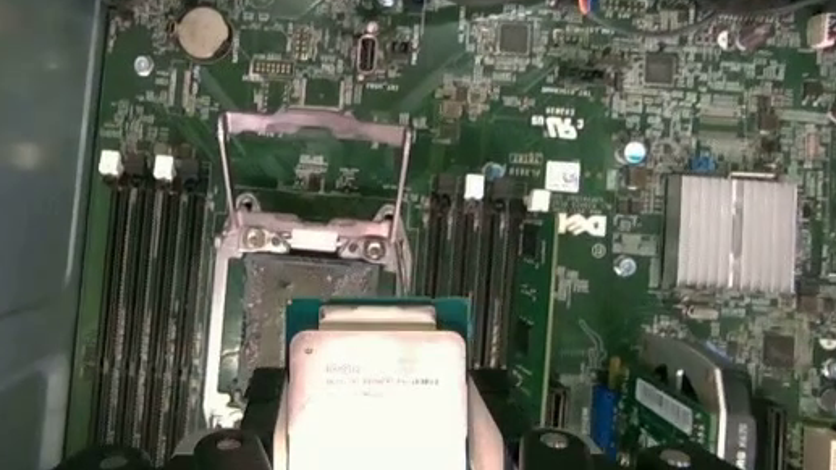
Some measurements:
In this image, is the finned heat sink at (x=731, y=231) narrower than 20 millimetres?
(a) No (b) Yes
a
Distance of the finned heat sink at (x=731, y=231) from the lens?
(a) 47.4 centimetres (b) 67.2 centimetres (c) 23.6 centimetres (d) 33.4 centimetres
c
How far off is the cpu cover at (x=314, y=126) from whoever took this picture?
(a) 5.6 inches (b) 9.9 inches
b
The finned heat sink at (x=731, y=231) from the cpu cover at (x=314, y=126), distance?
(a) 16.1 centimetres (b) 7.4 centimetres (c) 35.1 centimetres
a
